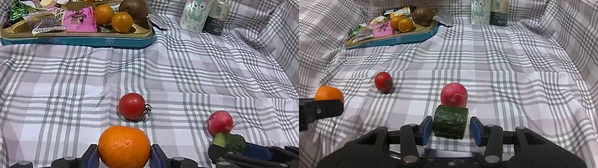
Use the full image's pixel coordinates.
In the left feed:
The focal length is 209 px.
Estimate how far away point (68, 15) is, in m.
0.357
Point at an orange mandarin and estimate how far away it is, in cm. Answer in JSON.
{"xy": [124, 149], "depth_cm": 13.5}
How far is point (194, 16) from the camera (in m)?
0.466
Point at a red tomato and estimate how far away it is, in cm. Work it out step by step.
Pixel: (132, 106)
Edges: (123, 118), (143, 97)
Size in pixels = √((143 - 123)² + (118 - 97)²) = 29 px
Physical size ≈ 3.6 cm
Depth = focal length · physical size / size in pixels = 209 · 3.6 / 29 = 25.9 cm
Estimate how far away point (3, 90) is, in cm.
26.4
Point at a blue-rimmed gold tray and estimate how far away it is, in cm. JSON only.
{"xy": [79, 39], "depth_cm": 35.2}
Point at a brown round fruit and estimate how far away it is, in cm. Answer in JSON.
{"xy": [134, 7], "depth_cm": 38.5}
